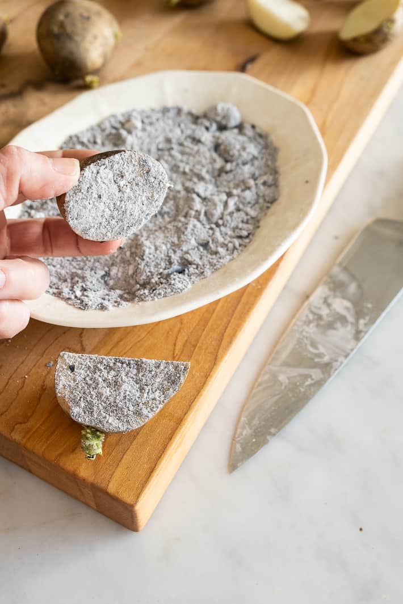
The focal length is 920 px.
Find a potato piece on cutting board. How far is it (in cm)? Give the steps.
Pixel: (114, 388)
Opposite edges: (55, 391), (180, 387)
Apparent size = √((180 − 55)² + (391 − 387)²) = 125 px
Physical size ≈ 5.7 cm
Distance from the camera = focal length × physical size / apparent size = 920 × 5.7 / 125 = 42.0 cm
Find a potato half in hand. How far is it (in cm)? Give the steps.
Pixel: (114, 195)
Opposite edges: (67, 222), (162, 167)
Apparent size = √((162 − 67)² + (222 − 167)²) = 110 px
Physical size ≈ 5.1 cm
Distance from the camera = focal length × physical size / apparent size = 920 × 5.1 / 110 = 42.7 cm
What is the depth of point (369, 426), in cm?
45.8
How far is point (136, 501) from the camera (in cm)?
40.0
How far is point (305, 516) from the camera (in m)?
0.427
